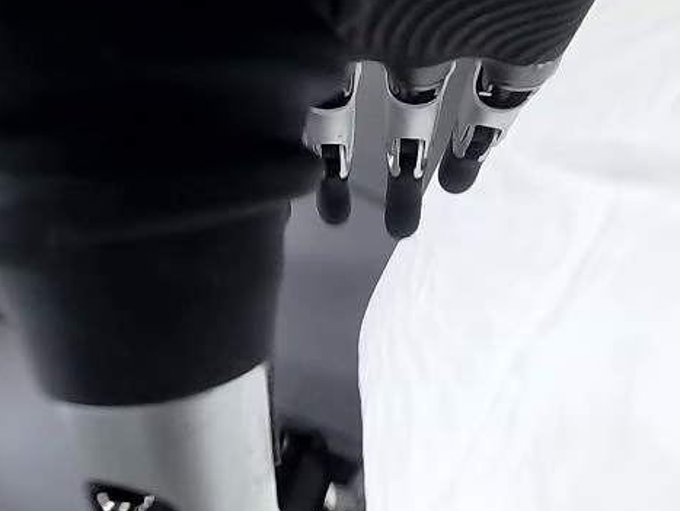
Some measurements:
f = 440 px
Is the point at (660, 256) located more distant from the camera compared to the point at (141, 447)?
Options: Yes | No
Yes
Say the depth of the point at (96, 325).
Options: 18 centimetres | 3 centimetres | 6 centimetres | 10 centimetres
6 centimetres
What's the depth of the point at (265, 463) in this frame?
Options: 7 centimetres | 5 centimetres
7 centimetres
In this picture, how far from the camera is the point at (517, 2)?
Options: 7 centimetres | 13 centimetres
7 centimetres
